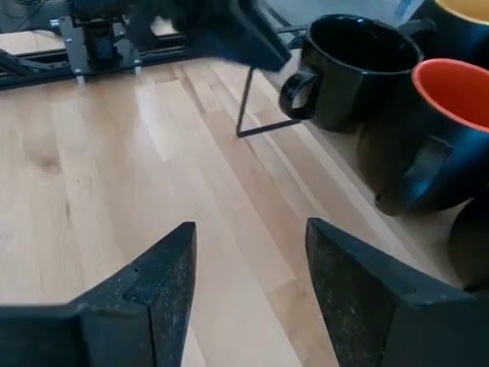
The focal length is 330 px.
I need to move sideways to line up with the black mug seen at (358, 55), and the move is 136 millimetres to the right.
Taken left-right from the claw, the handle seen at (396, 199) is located 129 millimetres to the right.
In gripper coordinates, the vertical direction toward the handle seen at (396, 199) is down.
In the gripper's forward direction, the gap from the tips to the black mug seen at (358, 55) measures 277 millimetres.
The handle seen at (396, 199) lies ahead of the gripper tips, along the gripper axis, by 142 millimetres.
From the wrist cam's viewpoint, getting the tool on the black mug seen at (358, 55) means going up.
